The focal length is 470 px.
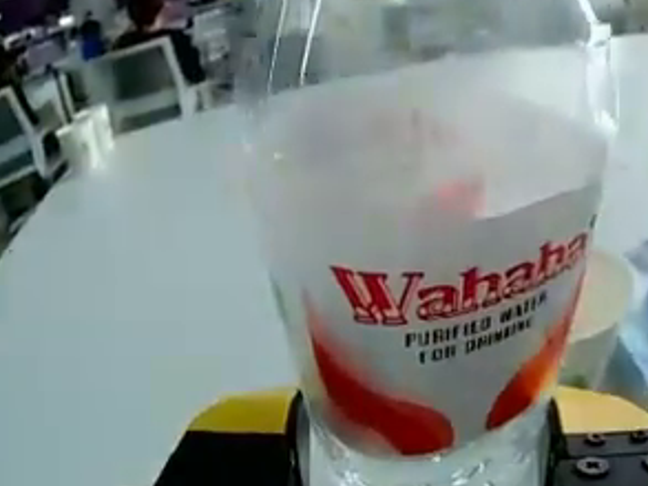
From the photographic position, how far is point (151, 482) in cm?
22.6

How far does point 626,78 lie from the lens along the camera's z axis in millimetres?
639

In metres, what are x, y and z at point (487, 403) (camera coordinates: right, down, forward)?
(0.028, 0.029, 0.076)

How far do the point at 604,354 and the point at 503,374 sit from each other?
0.122 m

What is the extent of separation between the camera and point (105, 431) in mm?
262

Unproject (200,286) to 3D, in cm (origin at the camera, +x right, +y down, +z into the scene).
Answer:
(-10.3, 3.7, 38.1)

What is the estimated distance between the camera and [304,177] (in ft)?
0.203

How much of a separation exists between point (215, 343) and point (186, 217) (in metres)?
0.219

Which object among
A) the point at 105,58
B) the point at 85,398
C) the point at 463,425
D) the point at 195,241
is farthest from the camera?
the point at 105,58

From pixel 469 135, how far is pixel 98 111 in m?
0.895

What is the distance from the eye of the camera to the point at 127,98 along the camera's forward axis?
7.198 feet

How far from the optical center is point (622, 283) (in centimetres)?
17.0

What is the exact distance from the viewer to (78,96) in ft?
9.991

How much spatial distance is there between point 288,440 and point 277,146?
0.191 ft

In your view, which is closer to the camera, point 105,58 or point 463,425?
point 463,425

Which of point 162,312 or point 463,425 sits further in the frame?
point 162,312

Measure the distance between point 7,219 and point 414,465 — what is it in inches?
131.13

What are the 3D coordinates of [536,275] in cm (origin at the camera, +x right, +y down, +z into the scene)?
(3.0, 0.5, 6.3)

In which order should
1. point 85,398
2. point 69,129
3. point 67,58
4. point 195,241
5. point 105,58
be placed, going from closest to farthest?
point 85,398
point 195,241
point 69,129
point 105,58
point 67,58

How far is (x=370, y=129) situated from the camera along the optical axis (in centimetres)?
5.7

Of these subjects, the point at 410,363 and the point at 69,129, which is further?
the point at 69,129

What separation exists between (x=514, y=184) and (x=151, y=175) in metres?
0.655

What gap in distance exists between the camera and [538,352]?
73mm
